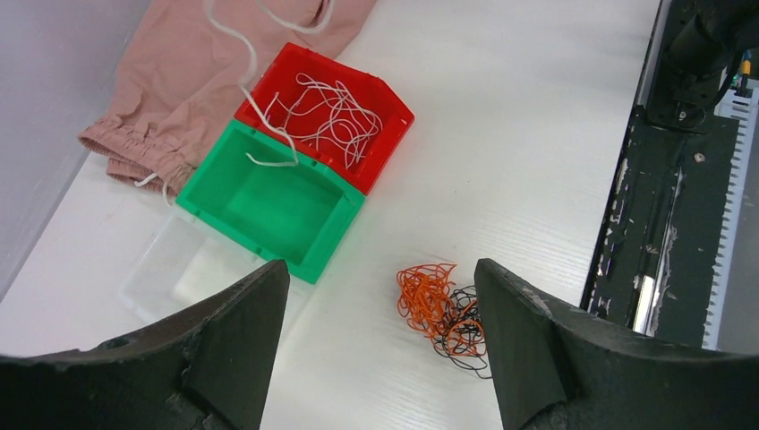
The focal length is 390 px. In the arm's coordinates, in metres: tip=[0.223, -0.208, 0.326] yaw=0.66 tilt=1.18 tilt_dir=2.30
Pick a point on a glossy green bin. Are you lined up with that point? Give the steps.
Glossy green bin: pixel (283, 210)
Spot straight below the gripper: (428, 307)
Offset right in the image ≈ -0.184 m
Offset up in the image ≈ 0.129 m
Image right, in the arm's axes = (cos(yaw), sin(yaw)) = (cos(0.66), sin(0.66)) = (0.790, 0.613)
Image up, in the arm's axes = (-sin(yaw), cos(yaw)) = (-0.613, 0.790)
Move = offset right × image right + offset up × image up = -0.184 × (0.790, 0.613) + 0.129 × (-0.613, 0.790) = (-0.224, -0.011) m
Goal = tip + move = (0.223, -0.208) + (-0.224, -0.011) = (-0.001, -0.219) m
Length of the move = √((-0.224)² + (-0.011)²) = 0.224 m
Lined up (within 0.02 m)? 0.224 ≥ 0.02, so no
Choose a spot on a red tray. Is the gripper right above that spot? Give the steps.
Red tray: pixel (296, 60)
Spot straight below the gripper: (428, 307)
Offset right in the image ≈ -0.151 m
Offset up in the image ≈ 0.307 m
Image right, in the arm's axes = (cos(yaw), sin(yaw)) = (cos(0.66), sin(0.66)) = (0.790, 0.613)
Image up, in the arm's axes = (-sin(yaw), cos(yaw)) = (-0.613, 0.790)
Move = offset right × image right + offset up × image up = -0.151 × (0.790, 0.613) + 0.307 × (-0.613, 0.790) = (-0.307, 0.150) m
Goal = tip + move = (0.223, -0.208) + (-0.307, 0.150) = (-0.084, -0.058) m
Length of the move = √((-0.307)² + 0.150²) = 0.342 m
Lined up (within 0.02 m)? 0.342 ≥ 0.02, so no
